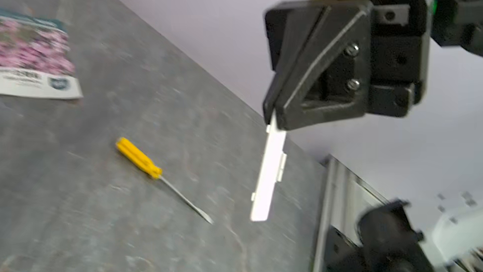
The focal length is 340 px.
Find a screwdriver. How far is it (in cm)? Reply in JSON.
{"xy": [124, 144], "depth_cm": 44.3}
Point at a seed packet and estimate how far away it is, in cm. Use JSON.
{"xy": [28, 63], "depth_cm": 47.0}
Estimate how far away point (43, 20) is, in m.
0.553
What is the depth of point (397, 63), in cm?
19.1
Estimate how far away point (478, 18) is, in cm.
22.9
